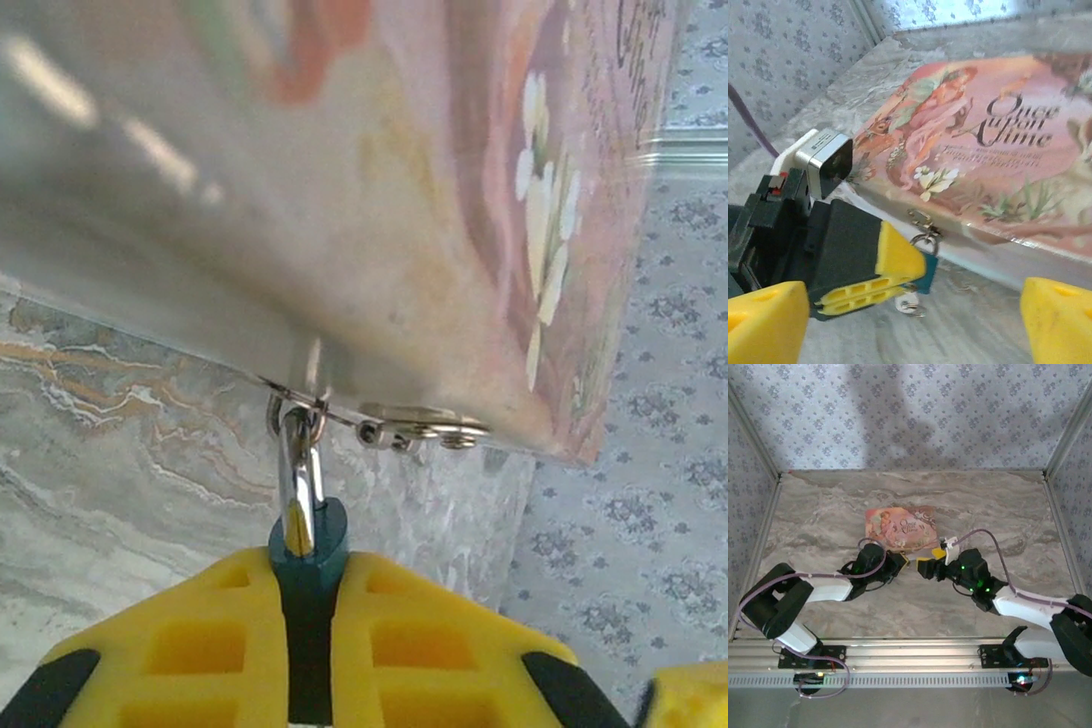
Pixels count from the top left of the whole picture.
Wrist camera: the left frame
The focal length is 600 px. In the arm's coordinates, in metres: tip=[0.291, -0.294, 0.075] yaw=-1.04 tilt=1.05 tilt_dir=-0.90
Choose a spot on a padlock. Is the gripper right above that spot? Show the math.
Padlock: at (308, 543)
Spot straight below the gripper: (63, 489)
Gap right in the image ≈ -0.006 m (as if seen from straight overhead; perspective puts the point's pixel right of the landing spot)
Gap up in the image ≈ 0.013 m (as if seen from straight overhead; perspective puts the point's pixel below the landing spot)
Image right, in the arm's axes = (cos(yaw), sin(yaw)) = (cos(-1.04), sin(-1.04)) = (0.506, -0.862)
Image up, in the arm's axes = (-sin(yaw), cos(yaw)) = (0.862, 0.506)
Move = gap right × image right + gap up × image up = -0.006 × (0.506, -0.862) + 0.013 × (0.862, 0.506) = (0.008, 0.012) m
Target = tip + move = (0.291, -0.294) + (0.008, 0.012) = (0.299, -0.282) m
Distance to move = √(0.008² + 0.012²) = 0.014 m
Lined up (within 0.02 m)? 0.014 < 0.02, so yes
